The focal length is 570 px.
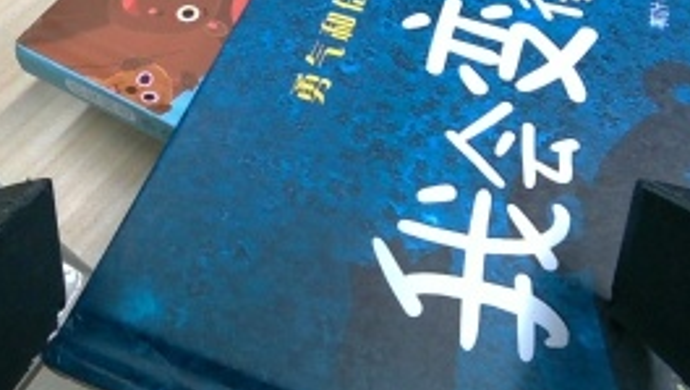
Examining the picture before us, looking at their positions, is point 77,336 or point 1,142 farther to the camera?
point 1,142

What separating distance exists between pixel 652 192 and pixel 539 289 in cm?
2.2

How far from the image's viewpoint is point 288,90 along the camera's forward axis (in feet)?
0.352

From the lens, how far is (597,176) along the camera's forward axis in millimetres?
106

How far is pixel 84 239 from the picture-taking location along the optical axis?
134 millimetres

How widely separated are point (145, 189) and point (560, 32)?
0.095 metres

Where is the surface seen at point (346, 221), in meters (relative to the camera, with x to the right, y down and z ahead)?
(0.000, 0.004, 0.095)

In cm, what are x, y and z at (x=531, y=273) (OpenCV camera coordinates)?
(3.0, 1.2, 9.6)

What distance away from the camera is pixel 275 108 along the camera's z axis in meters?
0.104

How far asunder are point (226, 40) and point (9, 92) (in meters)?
0.078

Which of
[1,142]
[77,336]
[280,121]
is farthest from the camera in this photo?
[1,142]

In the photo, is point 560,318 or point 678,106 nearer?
point 560,318

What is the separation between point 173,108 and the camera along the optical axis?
0.114m

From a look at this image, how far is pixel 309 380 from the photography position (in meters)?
0.083

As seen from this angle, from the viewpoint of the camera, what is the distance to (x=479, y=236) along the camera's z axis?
98 mm

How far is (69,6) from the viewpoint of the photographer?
0.427ft

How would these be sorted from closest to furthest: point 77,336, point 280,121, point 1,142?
1. point 77,336
2. point 280,121
3. point 1,142

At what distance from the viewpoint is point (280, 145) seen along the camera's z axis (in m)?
0.101

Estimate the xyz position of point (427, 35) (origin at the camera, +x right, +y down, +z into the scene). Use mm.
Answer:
(17, -34, 122)

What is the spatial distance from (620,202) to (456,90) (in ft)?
0.116

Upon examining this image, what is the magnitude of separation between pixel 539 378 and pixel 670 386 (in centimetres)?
2.0

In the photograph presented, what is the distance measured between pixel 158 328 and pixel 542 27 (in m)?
0.102

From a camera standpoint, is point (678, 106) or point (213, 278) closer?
point (213, 278)
